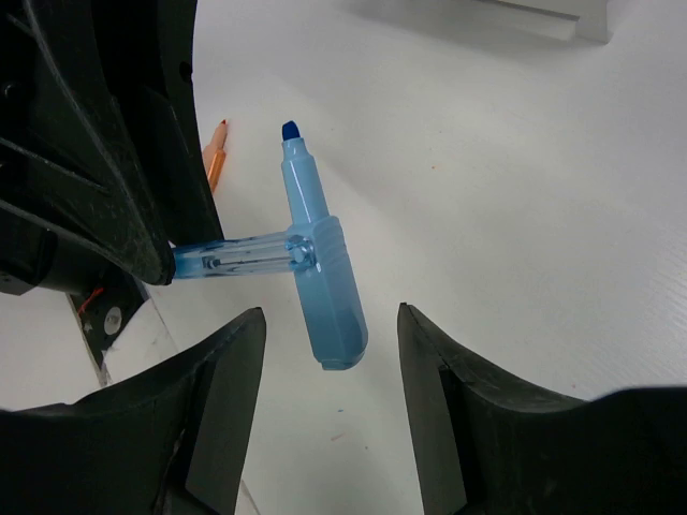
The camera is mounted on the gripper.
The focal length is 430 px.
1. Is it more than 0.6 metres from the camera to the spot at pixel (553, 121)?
no
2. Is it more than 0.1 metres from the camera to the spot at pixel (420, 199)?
yes
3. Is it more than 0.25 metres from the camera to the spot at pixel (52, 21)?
no
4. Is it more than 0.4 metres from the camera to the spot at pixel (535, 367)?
no
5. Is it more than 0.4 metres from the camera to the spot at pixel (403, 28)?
no
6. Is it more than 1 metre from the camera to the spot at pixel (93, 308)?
no
